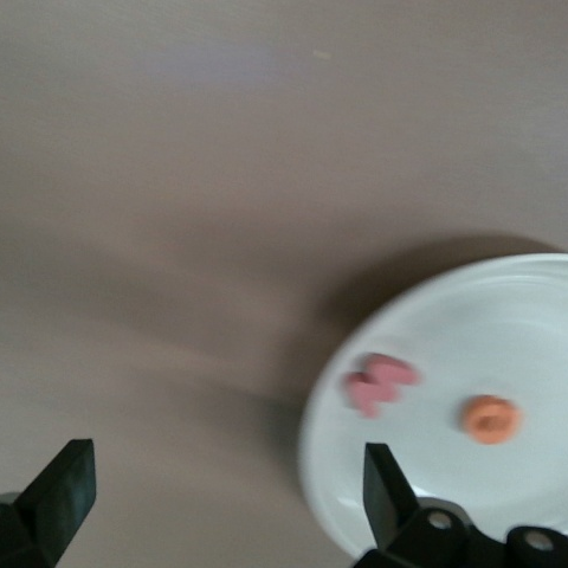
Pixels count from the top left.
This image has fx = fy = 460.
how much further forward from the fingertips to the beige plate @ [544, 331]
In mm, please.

About 60 mm along the axis.

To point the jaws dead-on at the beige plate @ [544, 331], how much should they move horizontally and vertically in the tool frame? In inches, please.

You'd move 5.8 in to the right and 1.2 in up.

